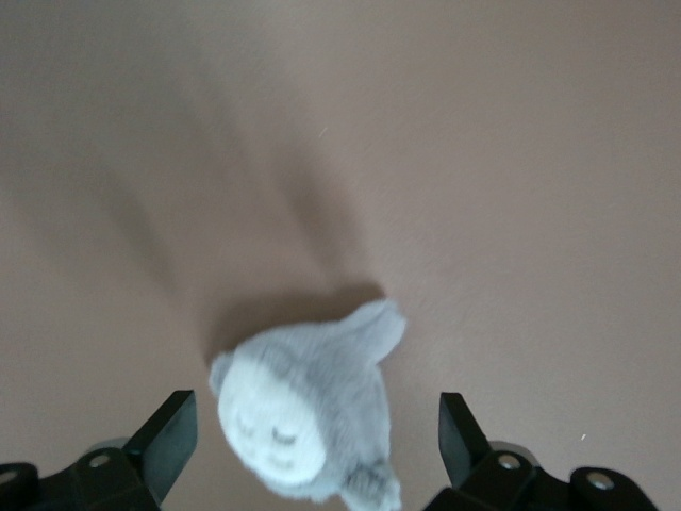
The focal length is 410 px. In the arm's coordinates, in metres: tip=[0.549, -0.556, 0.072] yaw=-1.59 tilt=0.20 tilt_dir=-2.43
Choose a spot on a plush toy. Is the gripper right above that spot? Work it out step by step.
Plush toy: pixel (306, 421)
Where the gripper would land: (314, 391)
Error right in the image ≈ -0.004 m
Error up in the image ≈ -0.011 m
Image right, in the arm's axes = (cos(yaw), sin(yaw)) = (cos(-1.59), sin(-1.59)) = (-0.019, -1.000)
Image up, in the arm's axes = (-sin(yaw), cos(yaw)) = (1.000, -0.019)
Move = error right × image right + error up × image up = -0.004 × (-0.019, -1.000) + (-0.011) × (1.000, -0.019) = (-0.011, 0.004) m
Goal = tip + move = (0.549, -0.556) + (-0.011, 0.004) = (0.538, -0.552) m
Length of the move = √((-0.011)² + 0.004²) = 0.012 m
Lined up (within 0.02 m)? 0.012 < 0.02, so yes
